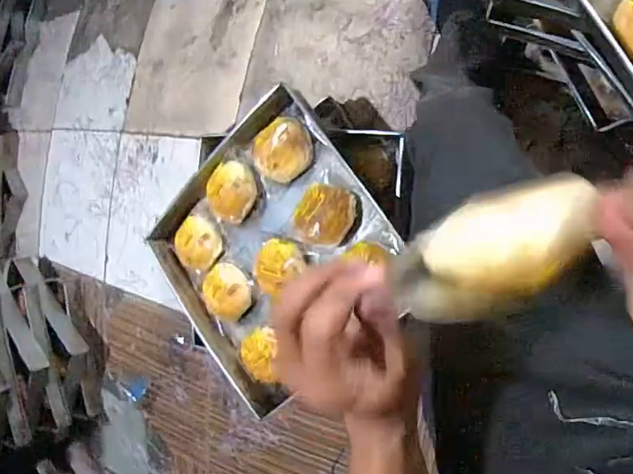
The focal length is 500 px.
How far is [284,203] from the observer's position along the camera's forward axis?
0.858 m

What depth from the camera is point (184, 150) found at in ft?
3.836

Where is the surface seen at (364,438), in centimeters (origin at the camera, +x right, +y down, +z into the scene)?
(2.8, 13.4, 30.9)

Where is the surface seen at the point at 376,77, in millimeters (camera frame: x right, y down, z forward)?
(101, -309, 919)

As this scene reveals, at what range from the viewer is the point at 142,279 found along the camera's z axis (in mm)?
1264

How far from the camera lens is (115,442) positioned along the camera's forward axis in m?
1.420

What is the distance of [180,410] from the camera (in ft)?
4.064

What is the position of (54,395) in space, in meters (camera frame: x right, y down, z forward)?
(-0.778, 0.397, 1.218)

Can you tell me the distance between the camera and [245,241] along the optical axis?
0.892 meters

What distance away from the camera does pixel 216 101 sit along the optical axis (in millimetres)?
1119

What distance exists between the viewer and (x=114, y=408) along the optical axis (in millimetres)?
1390

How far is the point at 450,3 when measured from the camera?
2.406 ft
